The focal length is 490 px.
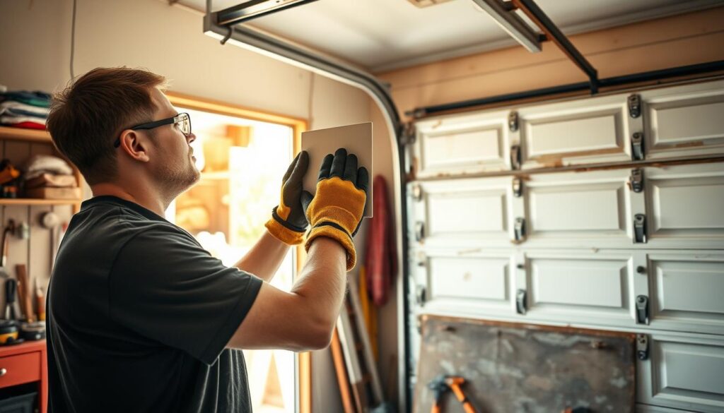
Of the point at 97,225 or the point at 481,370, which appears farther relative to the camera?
the point at 481,370

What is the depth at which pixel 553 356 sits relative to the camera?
3.20 m

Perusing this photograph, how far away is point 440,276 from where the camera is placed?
12.4 ft

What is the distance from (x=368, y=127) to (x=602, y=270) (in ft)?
7.50

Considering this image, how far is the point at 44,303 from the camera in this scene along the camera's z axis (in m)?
2.34

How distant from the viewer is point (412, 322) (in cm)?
391

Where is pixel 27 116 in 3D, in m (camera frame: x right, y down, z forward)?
(-1.46, -0.40, 2.17)

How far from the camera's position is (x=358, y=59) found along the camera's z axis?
4.33 metres

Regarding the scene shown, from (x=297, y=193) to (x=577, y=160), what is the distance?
2.26 meters

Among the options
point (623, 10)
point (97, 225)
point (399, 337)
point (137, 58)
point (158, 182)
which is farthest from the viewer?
point (399, 337)

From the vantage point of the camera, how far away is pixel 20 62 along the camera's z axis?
2316 mm

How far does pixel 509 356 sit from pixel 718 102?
2.00m

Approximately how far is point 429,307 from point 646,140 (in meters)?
1.88

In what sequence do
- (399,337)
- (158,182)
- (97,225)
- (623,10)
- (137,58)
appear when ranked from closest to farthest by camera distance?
(97,225), (158,182), (137,58), (623,10), (399,337)

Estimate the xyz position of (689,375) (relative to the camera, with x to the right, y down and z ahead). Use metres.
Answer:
(1.91, 0.99, 2.89)

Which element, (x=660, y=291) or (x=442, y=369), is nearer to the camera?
(x=660, y=291)

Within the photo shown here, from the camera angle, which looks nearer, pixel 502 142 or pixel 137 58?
pixel 137 58

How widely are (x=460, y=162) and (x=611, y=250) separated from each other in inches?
46.4

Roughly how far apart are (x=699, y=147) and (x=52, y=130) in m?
3.21

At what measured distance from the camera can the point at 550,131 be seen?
3.35 m

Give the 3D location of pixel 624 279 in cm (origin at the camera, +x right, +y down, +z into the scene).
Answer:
(165, 46, 311)

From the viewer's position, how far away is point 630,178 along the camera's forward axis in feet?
10.1

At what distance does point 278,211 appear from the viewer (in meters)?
1.70
